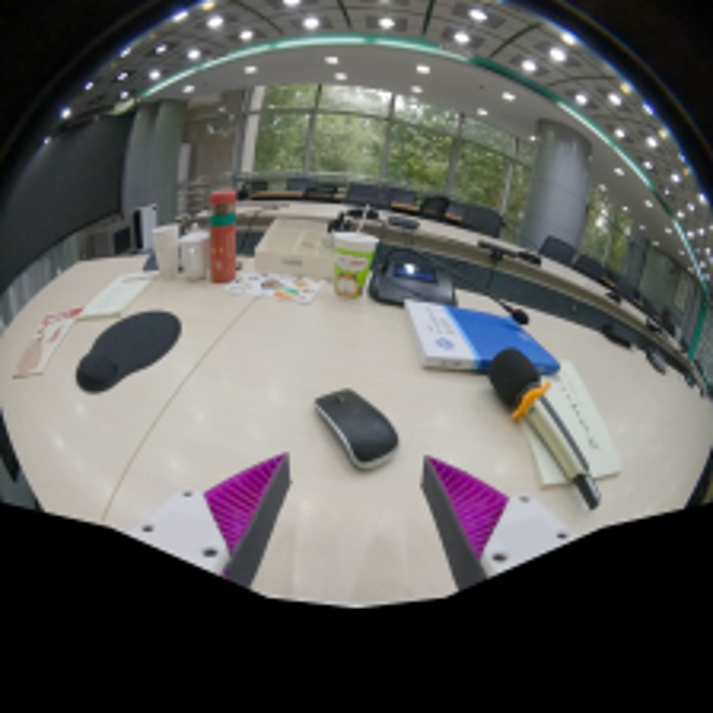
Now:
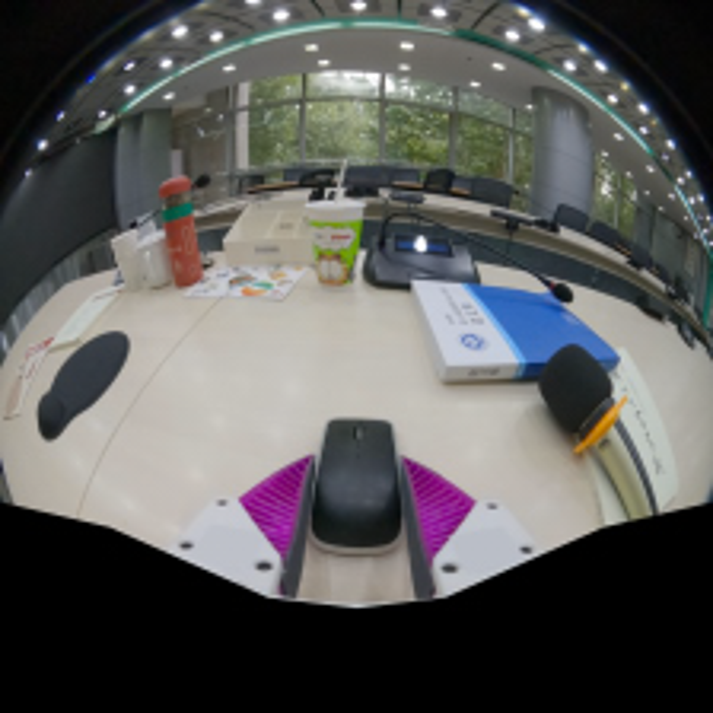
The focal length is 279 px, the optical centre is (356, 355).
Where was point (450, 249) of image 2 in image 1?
[436, 278]
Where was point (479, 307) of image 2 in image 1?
[452, 322]
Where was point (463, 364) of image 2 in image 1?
[437, 356]
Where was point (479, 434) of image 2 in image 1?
[445, 399]
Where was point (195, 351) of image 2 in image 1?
[246, 333]
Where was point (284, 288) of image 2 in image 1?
[309, 295]
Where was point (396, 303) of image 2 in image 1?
[392, 316]
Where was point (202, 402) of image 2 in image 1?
[260, 367]
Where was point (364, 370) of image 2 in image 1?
[372, 356]
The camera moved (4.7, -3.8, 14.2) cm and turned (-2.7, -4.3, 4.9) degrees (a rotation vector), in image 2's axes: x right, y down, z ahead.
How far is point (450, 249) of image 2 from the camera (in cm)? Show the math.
Match in image 1: (436, 278)
Lens distortion: too large to triangulate
Depth ≈ 47.2 cm
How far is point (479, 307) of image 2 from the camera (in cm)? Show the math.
Match in image 1: (452, 322)
Lens distortion: too large to triangulate
Depth ≈ 35.2 cm
